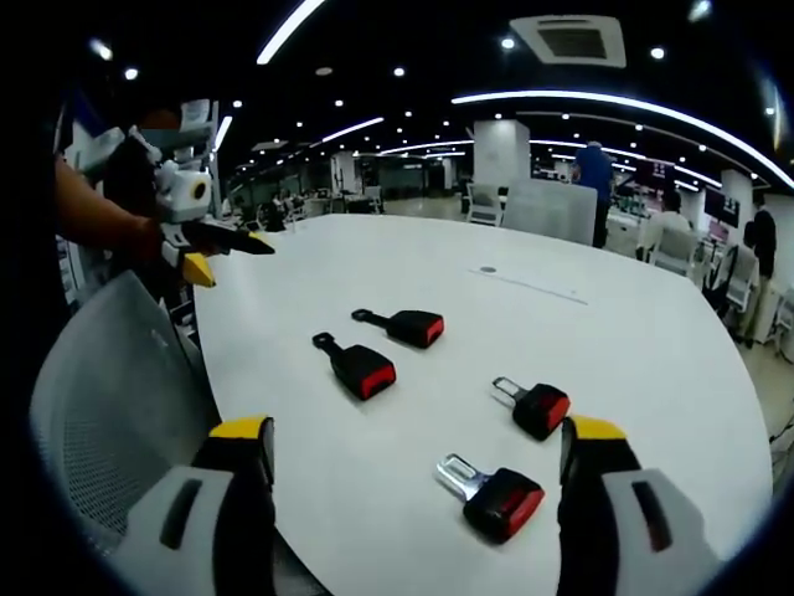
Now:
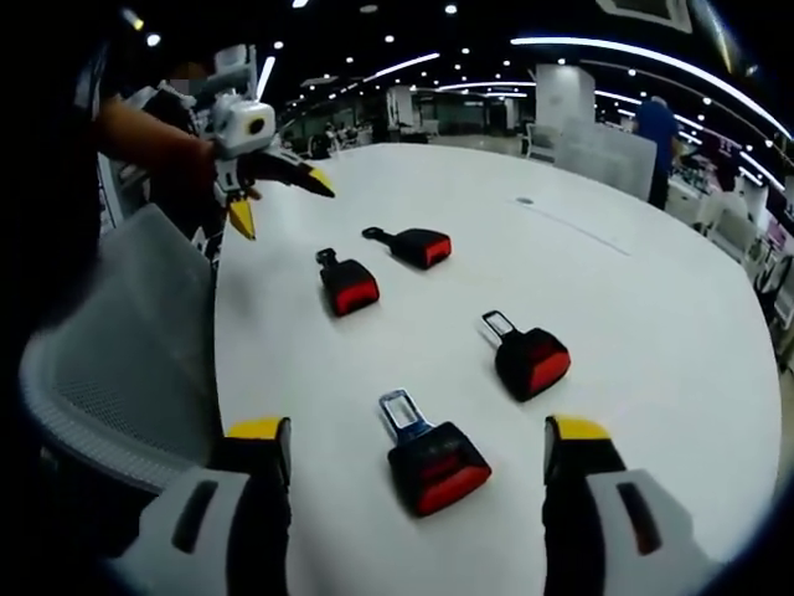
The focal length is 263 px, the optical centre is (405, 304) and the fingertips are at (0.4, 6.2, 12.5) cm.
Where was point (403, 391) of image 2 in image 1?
[454, 454]
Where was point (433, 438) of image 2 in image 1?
[499, 482]
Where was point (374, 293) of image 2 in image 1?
[391, 376]
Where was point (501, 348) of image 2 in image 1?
[515, 405]
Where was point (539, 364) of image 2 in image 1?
[550, 410]
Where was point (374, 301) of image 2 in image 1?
[392, 382]
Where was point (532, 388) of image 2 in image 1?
[549, 429]
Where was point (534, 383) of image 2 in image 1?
[549, 425]
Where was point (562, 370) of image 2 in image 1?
[565, 410]
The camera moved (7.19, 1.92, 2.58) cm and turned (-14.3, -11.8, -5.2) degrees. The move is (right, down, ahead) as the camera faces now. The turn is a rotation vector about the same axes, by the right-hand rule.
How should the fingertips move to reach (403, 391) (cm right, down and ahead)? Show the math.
Match in image 1: (454, 454)
Lens distortion: significant, but it mostly cancels in the depth
With the camera's turn undone = (454, 454) rotated by (14.3, 11.8, 5.2) degrees = (494, 388)
Disparity in x = 494 - 403 = 91 px
Pixels from centre = 494 - 405 = 89 px
Depth = (focal length * move right - pixels from centre * move ahead) / disparity = (263 * 7.19 - 89 * 2.58) / 91 = (1890.97 - 229.62) / 91 = 1661.35 / 91 = 18.3 cm
Right of the camera ≈ -0.1 cm
Down from the camera ≈ 6.3 cm
From the fingertips = (right, down, depth) - fingertips = (-0.1, 6.3, 18.3) - (0.4, 6.2, 12.5) = (-0.5, 0.1, 5.8) cm
Between the fingers? no
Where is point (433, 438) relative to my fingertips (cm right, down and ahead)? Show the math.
Match in image 1: (499, 482)
Lens distortion: too large to triangulate
Depth ≈ 13.1 cm
Right of the camera ≈ 1.5 cm
Down from the camera ≈ 7.4 cm
From the fingertips = (right, down, depth) - fingertips = (1.5, 7.4, 13.1) - (0.4, 6.2, 12.5) = (1.1, 1.2, 0.6) cm
Between the fingers? maybe
